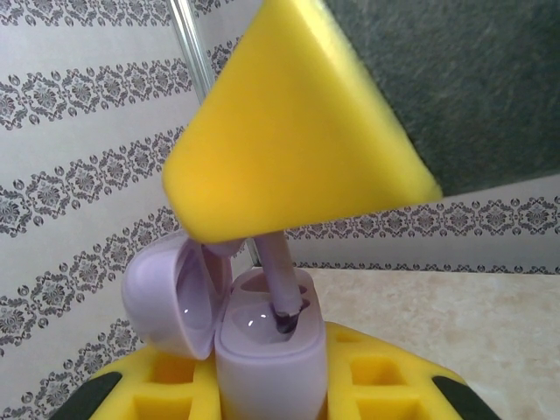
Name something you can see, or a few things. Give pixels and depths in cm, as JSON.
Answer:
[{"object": "pale purple charging case", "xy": [267, 350], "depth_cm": 5.6}, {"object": "pale purple earbud", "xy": [280, 281], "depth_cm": 6.8}]

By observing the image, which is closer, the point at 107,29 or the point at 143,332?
the point at 143,332

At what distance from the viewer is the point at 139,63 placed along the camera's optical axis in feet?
2.138

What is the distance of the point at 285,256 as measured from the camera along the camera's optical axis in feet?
0.228

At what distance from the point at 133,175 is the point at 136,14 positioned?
31.1cm

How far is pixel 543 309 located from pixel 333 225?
404 mm

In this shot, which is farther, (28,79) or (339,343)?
(28,79)

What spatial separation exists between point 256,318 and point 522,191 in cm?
66.0

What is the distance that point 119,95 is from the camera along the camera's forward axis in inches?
24.10

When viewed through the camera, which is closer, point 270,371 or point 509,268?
point 270,371

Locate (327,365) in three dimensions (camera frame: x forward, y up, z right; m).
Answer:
(0.066, -0.029, 0.010)

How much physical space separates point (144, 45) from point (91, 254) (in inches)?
16.17

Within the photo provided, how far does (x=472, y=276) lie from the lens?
0.594 m

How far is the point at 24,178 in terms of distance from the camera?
0.481 metres

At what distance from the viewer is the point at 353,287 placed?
0.662 meters

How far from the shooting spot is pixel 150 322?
0.059 metres

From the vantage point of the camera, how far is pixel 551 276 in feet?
1.760

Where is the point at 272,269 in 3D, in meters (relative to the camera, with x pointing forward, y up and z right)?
(0.068, -0.011, 0.000)
